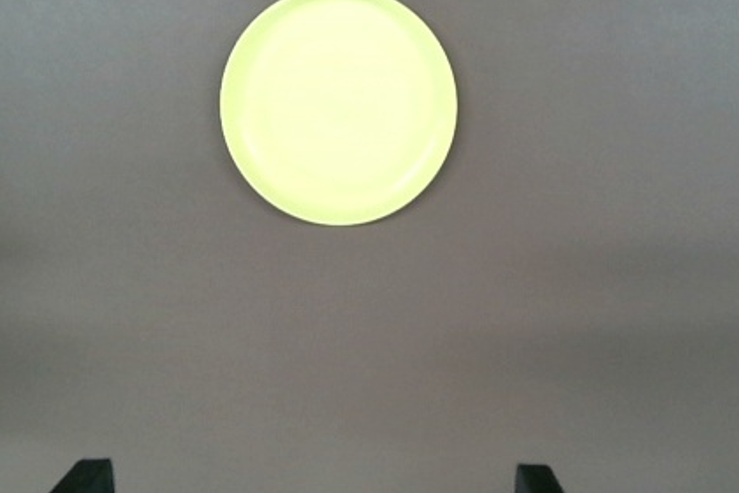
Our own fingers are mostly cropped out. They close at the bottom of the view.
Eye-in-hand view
tool tip to the yellow plate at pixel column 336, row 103 (centimeters): 41.0
